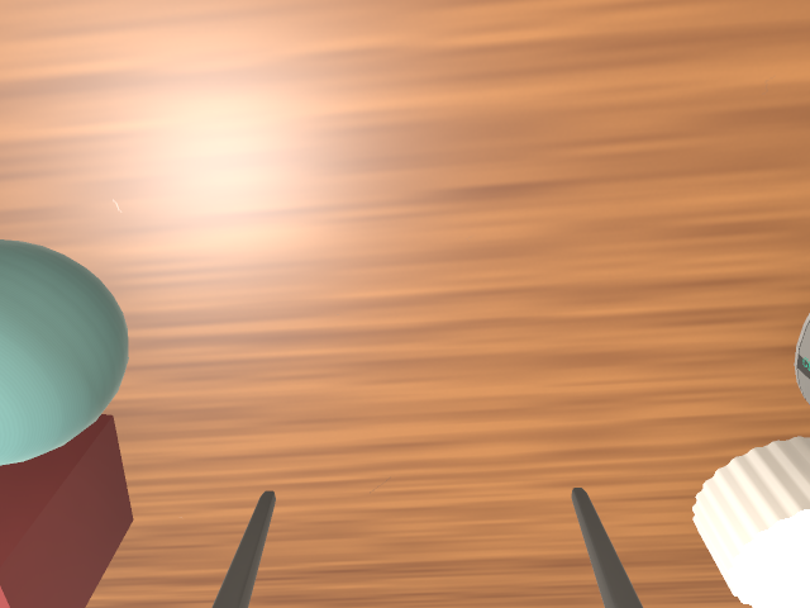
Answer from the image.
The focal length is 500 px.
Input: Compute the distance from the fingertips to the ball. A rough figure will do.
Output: 76 millimeters.
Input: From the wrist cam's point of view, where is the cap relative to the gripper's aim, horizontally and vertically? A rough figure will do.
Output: Right 84 millimeters and down 18 millimeters.
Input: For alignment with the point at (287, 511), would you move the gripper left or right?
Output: Left.
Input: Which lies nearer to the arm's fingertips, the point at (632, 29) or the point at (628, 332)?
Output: The point at (628, 332).
